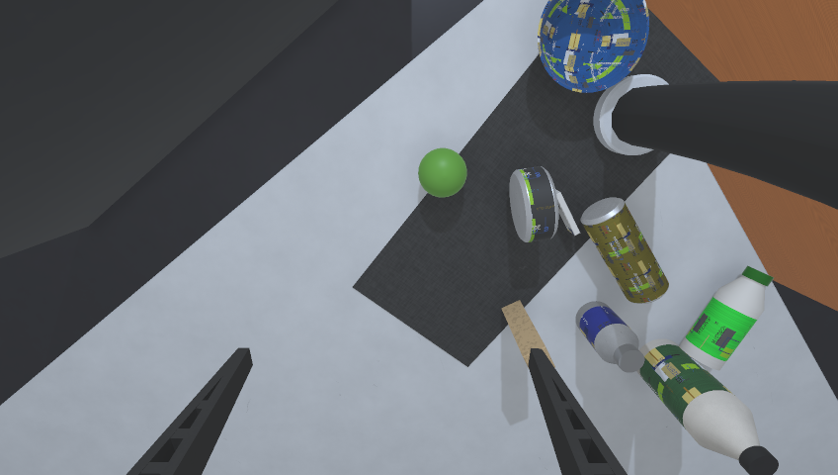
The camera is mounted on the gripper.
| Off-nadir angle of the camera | 17° |
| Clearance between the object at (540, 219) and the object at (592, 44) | 8.4 centimeters |
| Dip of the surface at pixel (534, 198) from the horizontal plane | 24° |
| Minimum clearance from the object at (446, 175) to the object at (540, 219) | 5.3 centimeters |
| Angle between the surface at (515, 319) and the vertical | 0° |
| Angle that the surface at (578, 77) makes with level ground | 55° |
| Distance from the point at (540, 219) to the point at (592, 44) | 21.1 centimeters |
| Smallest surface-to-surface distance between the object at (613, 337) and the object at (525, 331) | 6.7 centimeters |
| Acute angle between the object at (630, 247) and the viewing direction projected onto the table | 32° |
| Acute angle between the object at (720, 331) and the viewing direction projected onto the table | 26° |
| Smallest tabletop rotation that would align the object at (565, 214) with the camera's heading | 28° |
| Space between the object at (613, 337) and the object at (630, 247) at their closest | 2.4 centimeters |
